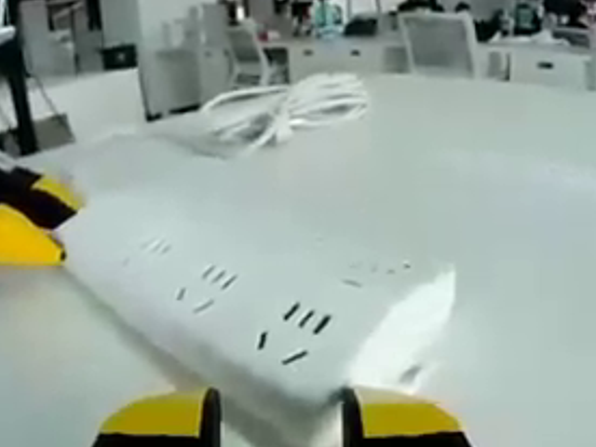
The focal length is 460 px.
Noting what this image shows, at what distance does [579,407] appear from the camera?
13.3 centimetres

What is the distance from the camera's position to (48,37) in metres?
4.426

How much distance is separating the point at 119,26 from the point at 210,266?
4.863 metres

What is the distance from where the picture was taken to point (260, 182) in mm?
367

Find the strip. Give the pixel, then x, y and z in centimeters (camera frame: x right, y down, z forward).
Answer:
(242, 294), at (-2.1, 2.8, 17.4)

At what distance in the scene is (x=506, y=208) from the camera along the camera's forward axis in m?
0.289

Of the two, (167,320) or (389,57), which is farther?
(389,57)

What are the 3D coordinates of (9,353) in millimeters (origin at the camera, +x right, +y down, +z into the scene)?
(-133, 63, 175)

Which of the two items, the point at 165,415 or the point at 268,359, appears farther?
the point at 268,359

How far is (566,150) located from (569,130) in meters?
0.093

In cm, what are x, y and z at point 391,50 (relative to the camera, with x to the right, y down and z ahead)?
(54.9, -99.0, 245.5)

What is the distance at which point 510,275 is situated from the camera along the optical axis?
218mm

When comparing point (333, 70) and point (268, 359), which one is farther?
point (333, 70)

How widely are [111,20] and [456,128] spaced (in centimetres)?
481.1

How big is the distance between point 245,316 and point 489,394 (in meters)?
0.095

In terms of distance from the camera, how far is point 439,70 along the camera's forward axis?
2198mm

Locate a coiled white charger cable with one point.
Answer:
[286, 106]

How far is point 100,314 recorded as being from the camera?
208 millimetres

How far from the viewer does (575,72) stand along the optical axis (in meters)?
1.758
